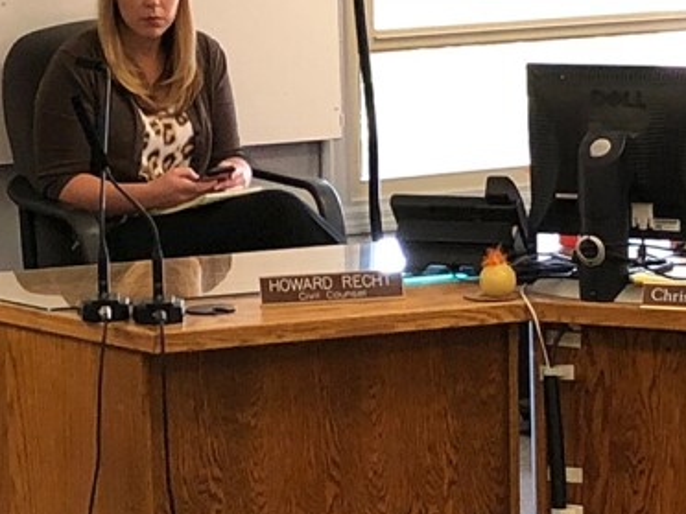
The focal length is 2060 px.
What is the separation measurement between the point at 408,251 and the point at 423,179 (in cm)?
201

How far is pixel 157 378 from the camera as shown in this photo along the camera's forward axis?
305cm

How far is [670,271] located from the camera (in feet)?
11.0

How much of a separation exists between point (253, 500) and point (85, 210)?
4.15ft

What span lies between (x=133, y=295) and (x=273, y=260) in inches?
14.9

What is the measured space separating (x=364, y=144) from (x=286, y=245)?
91 centimetres

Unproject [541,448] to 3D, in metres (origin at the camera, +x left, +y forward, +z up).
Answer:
(-0.31, 3.24, -0.30)

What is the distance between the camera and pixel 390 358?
3.18m

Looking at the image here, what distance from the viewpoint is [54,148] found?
4.35m

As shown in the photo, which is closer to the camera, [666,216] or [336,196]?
[666,216]

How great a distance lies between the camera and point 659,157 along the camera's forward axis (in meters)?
3.25

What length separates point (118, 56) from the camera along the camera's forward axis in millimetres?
4422

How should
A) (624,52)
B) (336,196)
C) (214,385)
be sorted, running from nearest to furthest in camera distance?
1. (214,385)
2. (336,196)
3. (624,52)

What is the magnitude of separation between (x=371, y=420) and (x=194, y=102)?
149 centimetres

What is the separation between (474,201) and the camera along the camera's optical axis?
11.0 ft

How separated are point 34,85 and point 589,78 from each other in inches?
65.8

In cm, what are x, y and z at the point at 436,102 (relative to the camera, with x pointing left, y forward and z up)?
(-25, 545, 41)

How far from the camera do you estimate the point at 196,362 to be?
308 centimetres

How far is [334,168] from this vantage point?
520cm

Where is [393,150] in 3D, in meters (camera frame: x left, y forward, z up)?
(-0.13, 5.43, 0.28)

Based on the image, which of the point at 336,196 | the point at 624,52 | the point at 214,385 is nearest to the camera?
the point at 214,385

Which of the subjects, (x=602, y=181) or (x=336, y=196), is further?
(x=336, y=196)

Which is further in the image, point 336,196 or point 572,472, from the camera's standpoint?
point 336,196
